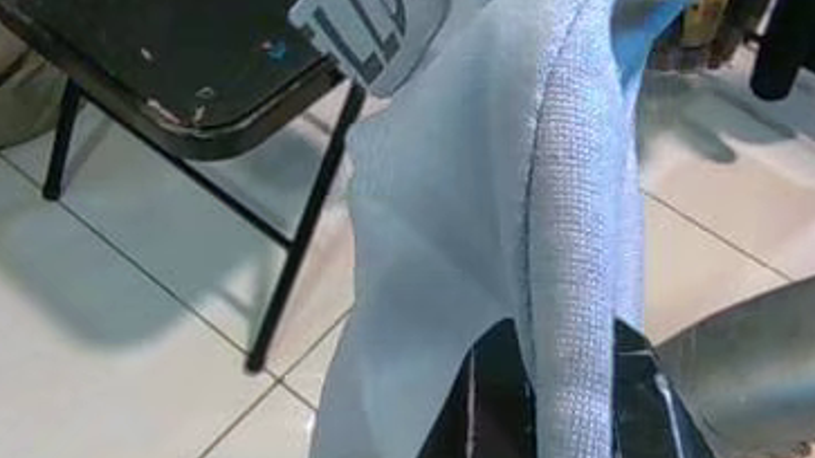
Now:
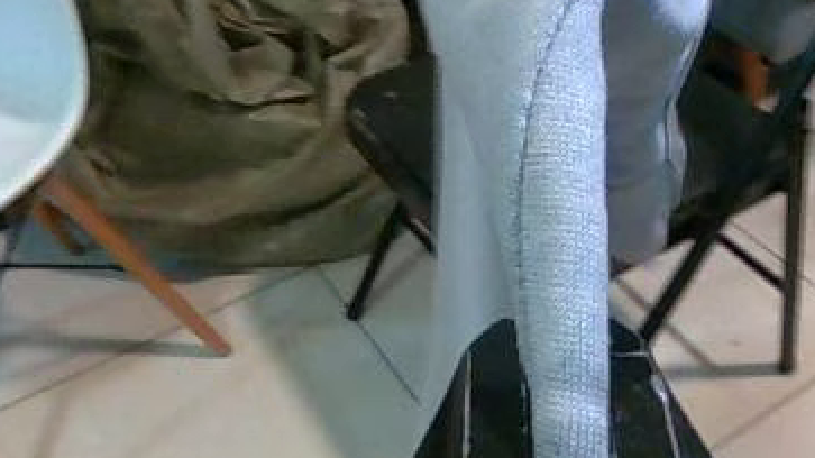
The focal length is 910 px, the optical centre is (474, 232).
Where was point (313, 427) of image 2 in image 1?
[35, 312]
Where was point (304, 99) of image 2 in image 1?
out of view
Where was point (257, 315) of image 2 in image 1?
out of view
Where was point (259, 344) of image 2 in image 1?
out of view
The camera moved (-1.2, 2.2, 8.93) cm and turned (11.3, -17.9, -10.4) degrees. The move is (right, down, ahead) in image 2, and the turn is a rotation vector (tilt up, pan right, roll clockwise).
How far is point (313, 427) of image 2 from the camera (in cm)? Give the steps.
Match in image 1: (35, 312)
Lens distortion: small
With the camera's turn undone = (35, 312) rotated by (-11.3, 17.9, 10.4) degrees = (318, 430)
Shift in x = 318 − 313 = 5 px, too small to triangulate
Depth ≈ 109.4 cm
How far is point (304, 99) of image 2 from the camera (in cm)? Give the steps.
Match in image 1: out of view, so can't triangulate
Depth ≈ 111.7 cm
